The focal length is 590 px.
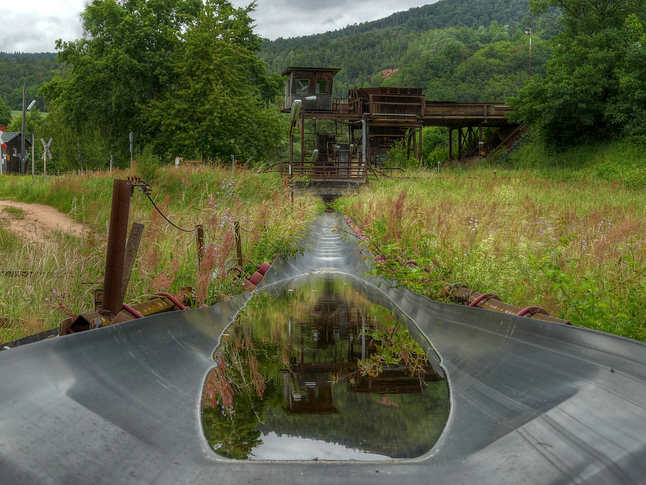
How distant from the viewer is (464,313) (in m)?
5.96

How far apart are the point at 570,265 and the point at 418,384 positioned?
2.47m

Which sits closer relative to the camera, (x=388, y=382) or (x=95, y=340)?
(x=95, y=340)

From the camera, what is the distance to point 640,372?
331cm

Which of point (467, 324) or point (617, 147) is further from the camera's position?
point (617, 147)

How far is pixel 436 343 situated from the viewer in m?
6.42

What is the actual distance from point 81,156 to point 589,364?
63623mm

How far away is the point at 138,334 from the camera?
15.4 feet

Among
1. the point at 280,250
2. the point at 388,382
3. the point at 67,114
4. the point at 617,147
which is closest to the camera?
the point at 388,382

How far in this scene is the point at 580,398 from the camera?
3.62 m

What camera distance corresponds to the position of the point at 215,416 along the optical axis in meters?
4.43

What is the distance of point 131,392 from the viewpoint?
406cm

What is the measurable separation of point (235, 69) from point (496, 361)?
35.8 metres

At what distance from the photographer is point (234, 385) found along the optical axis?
16.9 feet

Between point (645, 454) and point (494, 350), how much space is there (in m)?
2.20

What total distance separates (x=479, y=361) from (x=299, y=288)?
222 inches

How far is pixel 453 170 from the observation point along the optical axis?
34.2 m

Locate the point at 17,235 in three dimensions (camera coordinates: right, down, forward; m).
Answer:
(-5.64, -0.14, 10.90)

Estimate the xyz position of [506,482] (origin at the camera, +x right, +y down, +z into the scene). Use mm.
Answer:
(1020, 1337, 3267)

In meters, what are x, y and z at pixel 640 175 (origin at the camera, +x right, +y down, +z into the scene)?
(11.21, -2.37, 20.69)

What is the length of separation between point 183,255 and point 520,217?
6.21m

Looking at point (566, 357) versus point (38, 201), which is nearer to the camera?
point (566, 357)

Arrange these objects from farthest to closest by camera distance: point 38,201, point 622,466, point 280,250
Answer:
1. point 38,201
2. point 280,250
3. point 622,466
